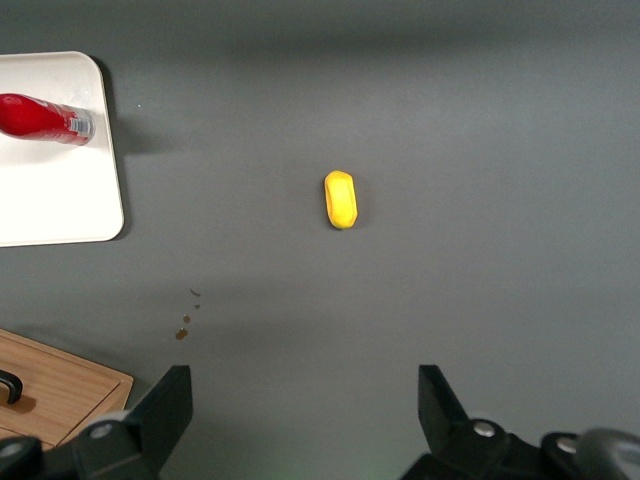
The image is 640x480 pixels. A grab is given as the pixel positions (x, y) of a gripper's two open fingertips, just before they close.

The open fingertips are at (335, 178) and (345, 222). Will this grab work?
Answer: No

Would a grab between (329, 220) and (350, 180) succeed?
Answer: No

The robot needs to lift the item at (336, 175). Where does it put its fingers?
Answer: [[319, 201], [360, 197]]

